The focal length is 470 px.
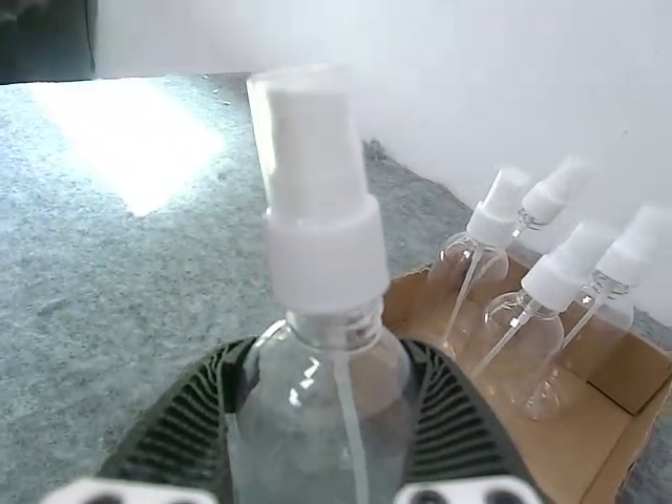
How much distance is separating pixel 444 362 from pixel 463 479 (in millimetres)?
31

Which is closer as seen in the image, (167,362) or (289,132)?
(289,132)

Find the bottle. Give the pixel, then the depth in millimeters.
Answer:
(320, 420), 102 millimeters

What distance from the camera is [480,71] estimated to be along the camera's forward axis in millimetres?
473

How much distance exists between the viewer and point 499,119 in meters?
0.475

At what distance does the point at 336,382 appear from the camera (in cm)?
10.1

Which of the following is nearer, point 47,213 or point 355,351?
point 355,351

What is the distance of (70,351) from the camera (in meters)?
0.265

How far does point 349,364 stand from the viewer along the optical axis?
3.98 inches

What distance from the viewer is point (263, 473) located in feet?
0.353

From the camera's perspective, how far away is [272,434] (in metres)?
0.105

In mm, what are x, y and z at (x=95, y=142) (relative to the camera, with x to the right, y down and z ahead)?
(-229, -101, 434)

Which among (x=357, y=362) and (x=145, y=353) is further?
(x=145, y=353)

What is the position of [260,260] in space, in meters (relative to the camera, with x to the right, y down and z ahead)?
(-0.063, 0.006, 0.353)

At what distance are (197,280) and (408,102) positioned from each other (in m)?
0.339

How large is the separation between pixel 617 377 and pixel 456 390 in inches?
10.44

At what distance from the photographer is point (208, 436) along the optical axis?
9.0 centimetres

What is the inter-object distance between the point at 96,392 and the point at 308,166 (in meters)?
0.226
